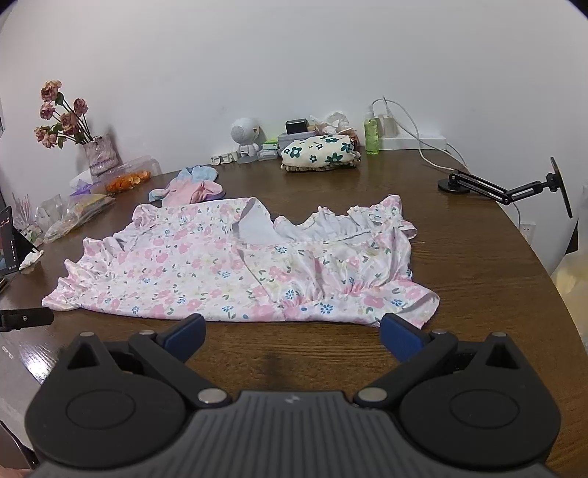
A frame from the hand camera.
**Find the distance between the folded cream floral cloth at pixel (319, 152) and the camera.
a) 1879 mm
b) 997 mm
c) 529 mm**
c)

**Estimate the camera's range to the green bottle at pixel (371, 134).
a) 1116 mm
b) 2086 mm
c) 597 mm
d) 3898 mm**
c)

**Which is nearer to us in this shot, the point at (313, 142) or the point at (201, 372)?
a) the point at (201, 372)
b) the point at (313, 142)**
a)

